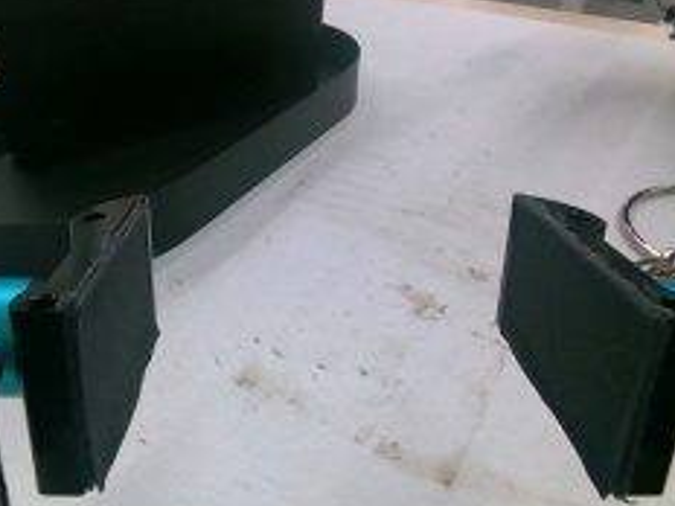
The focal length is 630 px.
- The point at (429, 4) vs the point at (149, 117): is the first one nearer the camera?
(A) No
(B) Yes
- (A)
- Quick check: how far is the point at (344, 103) from the point at (429, 4)?
(A) 22.5 in
(B) 10.7 in
- (B)
- Seen from the camera, which is farther off, the point at (560, 431) or the point at (344, 103)?
(A) the point at (560, 431)
(B) the point at (344, 103)
- (B)
